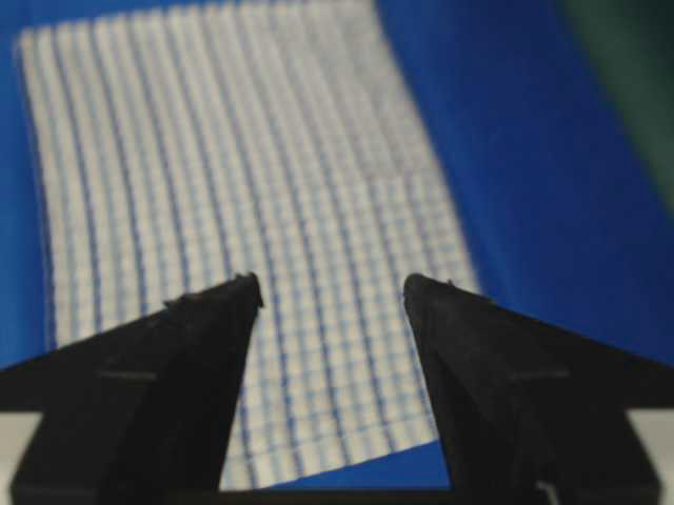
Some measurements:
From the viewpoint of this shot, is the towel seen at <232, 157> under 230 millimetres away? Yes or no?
no

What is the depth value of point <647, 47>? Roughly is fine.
533 millimetres

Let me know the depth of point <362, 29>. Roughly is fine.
541 millimetres

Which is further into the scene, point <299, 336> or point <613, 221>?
point <613, 221>

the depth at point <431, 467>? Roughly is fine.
390 millimetres

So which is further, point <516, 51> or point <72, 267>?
point <516, 51>

